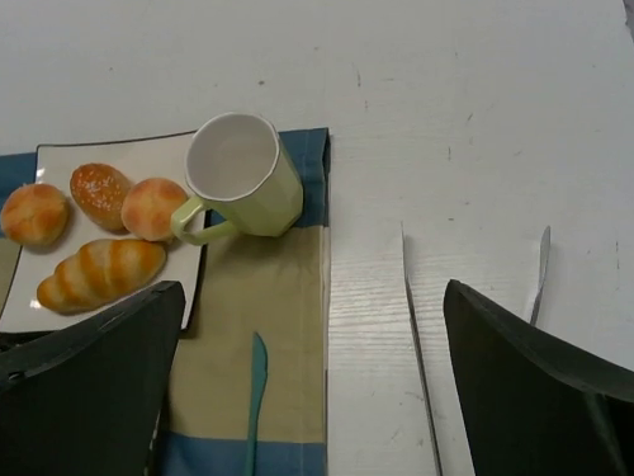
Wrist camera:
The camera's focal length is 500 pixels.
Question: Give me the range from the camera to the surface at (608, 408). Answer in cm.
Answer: Approximately 6.1 cm.

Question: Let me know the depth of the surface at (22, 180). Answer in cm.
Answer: Approximately 58.0 cm.

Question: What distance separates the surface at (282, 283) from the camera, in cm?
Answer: Approximately 46.6 cm.

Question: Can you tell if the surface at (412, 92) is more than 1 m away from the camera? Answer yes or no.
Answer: No.

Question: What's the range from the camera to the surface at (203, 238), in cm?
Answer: Approximately 43.9 cm.

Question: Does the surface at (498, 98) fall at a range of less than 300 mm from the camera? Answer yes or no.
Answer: No.

